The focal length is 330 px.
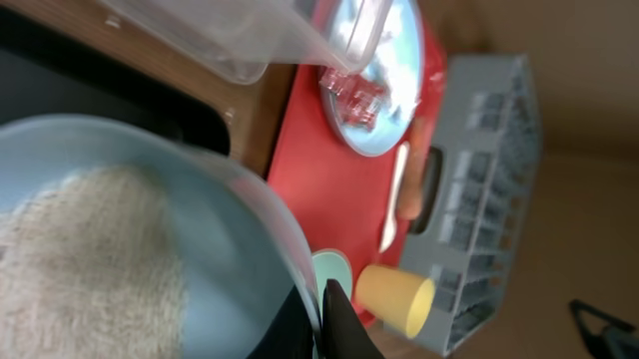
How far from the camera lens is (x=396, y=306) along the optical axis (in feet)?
1.257

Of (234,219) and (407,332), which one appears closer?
(234,219)

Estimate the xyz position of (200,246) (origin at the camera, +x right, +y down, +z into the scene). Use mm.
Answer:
(-44, 24, 119)

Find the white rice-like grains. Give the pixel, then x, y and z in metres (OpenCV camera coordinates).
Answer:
[85,260], at (-0.079, 0.027, 0.108)

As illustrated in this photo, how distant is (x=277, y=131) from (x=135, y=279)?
18.5 cm

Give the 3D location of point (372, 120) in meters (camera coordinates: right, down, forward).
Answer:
(0.058, -0.067, 0.356)

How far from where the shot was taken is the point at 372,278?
1.362 feet

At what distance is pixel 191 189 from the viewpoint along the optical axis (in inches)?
4.49

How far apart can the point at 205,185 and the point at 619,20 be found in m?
0.674

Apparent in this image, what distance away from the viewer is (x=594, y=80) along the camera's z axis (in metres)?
0.635

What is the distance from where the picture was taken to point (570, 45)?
22.43 inches

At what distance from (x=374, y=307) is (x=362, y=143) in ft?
0.684

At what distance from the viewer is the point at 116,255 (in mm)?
112

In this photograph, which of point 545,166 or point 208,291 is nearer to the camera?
point 208,291

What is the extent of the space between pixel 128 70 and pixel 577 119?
37.20 inches

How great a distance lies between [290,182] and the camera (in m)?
0.300

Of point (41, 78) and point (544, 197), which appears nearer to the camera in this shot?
point (41, 78)

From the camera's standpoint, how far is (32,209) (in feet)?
0.329
